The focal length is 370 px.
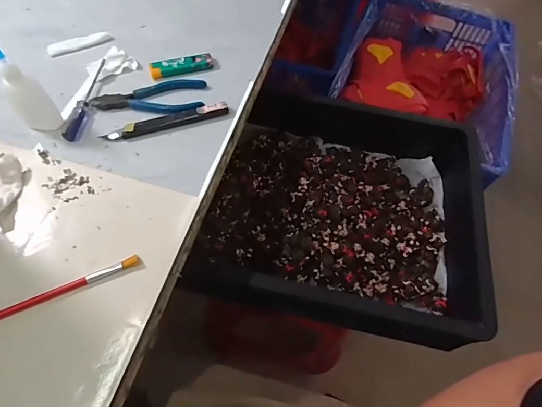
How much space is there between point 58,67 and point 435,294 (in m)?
0.66

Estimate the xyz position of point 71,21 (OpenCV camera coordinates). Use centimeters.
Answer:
(-26.9, -24.6, 49.6)

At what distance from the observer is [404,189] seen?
2.446 feet

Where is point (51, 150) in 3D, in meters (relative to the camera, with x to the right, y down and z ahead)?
(-0.236, -0.057, 0.395)

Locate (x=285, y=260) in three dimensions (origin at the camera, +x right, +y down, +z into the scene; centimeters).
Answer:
(2.5, 9.7, 62.9)

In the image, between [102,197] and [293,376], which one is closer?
[102,197]

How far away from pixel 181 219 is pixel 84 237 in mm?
92

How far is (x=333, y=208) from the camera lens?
664 mm

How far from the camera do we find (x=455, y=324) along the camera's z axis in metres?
0.51

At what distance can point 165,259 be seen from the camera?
13.53 inches

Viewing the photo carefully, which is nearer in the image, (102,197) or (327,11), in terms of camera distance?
(102,197)

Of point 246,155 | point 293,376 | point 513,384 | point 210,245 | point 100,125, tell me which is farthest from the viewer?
point 293,376

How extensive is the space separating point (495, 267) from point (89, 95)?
4.226 ft

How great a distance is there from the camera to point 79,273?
13.08 inches

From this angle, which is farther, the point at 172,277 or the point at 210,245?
the point at 210,245

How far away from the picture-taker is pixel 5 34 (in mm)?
466

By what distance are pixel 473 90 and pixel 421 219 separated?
0.70m

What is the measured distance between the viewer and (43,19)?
489 mm

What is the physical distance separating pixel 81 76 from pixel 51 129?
3.44 inches

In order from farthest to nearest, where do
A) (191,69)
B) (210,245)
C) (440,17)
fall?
(440,17)
(210,245)
(191,69)

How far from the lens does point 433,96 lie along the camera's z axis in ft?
3.89

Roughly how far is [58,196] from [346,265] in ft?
1.44

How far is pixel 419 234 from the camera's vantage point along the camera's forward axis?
2.254ft
